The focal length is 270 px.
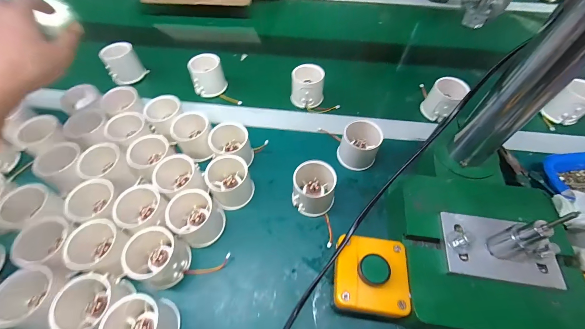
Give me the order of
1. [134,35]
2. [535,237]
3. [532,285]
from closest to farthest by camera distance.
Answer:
[535,237], [532,285], [134,35]

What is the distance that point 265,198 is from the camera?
36.2 cm

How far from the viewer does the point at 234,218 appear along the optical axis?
344 millimetres

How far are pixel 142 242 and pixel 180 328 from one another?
4.19 inches

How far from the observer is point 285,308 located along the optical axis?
11.40 inches

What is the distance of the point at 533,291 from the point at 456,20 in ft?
2.121

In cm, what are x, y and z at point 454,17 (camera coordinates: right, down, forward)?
(39.5, -35.9, 64.7)

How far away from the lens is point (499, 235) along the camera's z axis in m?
0.256

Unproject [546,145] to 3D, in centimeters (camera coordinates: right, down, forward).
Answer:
(40.7, -3.1, 42.6)

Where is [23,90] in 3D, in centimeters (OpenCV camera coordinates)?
(-26.5, -7.3, 26.2)

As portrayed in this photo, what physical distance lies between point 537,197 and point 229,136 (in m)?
0.385

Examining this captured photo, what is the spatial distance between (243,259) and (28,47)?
1.034 ft

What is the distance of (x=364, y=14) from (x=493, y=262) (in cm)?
67.2

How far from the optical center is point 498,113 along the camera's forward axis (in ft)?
0.880

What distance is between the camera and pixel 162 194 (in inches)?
12.21

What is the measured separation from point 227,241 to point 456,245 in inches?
9.92

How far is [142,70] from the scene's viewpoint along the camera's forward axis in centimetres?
49.5

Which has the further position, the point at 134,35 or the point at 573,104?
the point at 134,35

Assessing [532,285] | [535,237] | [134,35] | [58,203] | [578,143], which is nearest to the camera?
[535,237]

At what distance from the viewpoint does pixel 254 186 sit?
36.8 centimetres

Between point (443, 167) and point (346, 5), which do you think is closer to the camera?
point (443, 167)

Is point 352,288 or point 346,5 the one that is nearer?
point 352,288

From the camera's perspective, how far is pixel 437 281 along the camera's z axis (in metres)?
0.255
